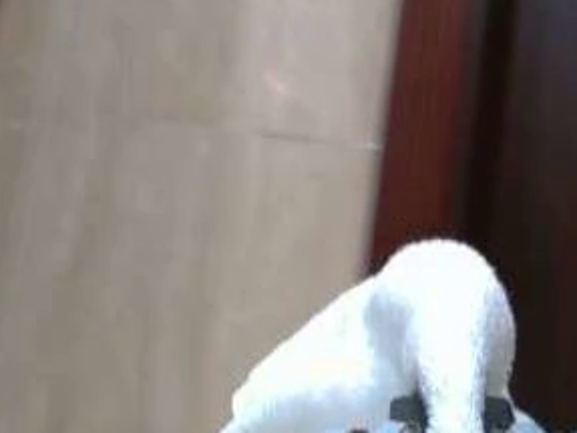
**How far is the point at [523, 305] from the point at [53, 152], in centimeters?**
49.0

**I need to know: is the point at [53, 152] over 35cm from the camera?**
Yes

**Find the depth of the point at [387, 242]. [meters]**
0.532

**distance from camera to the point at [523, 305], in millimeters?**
582

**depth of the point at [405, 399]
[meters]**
0.188

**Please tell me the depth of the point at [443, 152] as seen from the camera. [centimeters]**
53.1

